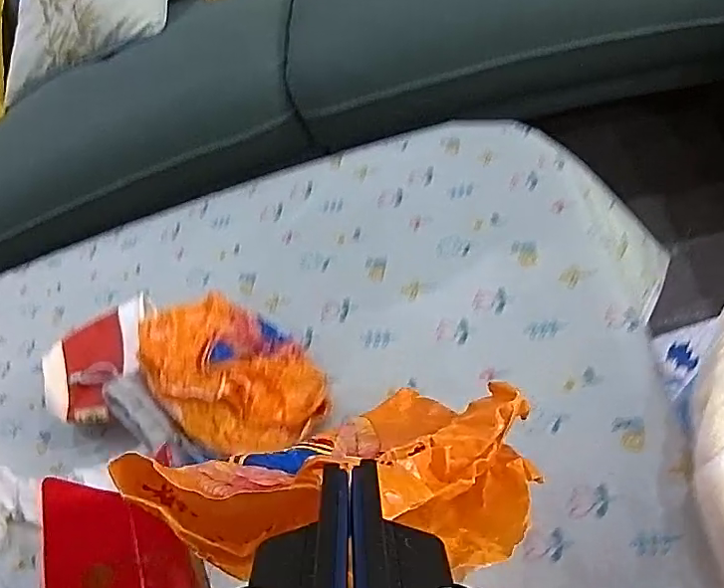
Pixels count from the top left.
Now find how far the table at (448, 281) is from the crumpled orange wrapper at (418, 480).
24.3 centimetres
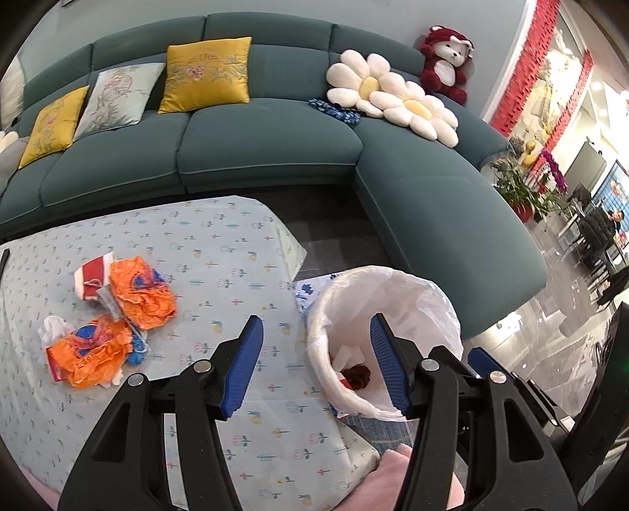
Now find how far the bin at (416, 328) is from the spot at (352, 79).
126.1 centimetres
